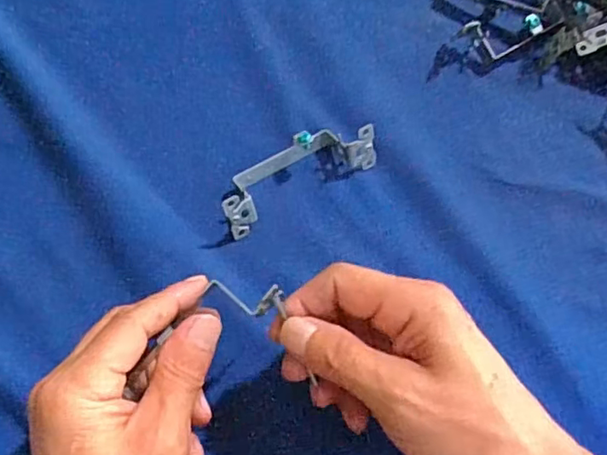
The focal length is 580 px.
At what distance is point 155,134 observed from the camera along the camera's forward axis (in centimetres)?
38.0

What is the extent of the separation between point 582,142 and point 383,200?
143 millimetres

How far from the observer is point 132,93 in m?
0.391

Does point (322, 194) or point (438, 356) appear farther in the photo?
point (322, 194)

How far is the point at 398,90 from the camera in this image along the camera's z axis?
1.349 feet

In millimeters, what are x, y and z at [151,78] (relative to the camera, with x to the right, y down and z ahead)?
(-105, -102, 397)

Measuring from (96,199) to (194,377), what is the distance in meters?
0.152

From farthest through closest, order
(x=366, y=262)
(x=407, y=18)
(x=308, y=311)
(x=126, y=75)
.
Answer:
(x=407, y=18) > (x=126, y=75) > (x=366, y=262) > (x=308, y=311)

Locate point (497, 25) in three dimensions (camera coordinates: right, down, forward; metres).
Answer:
(0.138, -0.144, 0.422)

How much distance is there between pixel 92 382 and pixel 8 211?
16.9 cm

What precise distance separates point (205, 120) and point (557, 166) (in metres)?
0.233

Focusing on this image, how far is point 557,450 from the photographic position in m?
0.242

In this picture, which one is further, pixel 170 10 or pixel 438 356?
pixel 170 10

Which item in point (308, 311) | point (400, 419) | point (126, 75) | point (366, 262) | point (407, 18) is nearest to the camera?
point (400, 419)

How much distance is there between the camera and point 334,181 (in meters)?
0.378

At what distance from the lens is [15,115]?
383 mm

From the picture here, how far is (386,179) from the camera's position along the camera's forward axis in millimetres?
379

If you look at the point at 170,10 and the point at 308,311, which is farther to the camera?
the point at 170,10

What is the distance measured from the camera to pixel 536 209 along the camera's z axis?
37.3 cm

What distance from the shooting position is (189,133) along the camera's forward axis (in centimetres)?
38.2

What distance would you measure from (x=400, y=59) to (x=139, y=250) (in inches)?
8.98

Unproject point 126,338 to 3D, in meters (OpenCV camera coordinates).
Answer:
(-0.078, 0.049, 0.254)
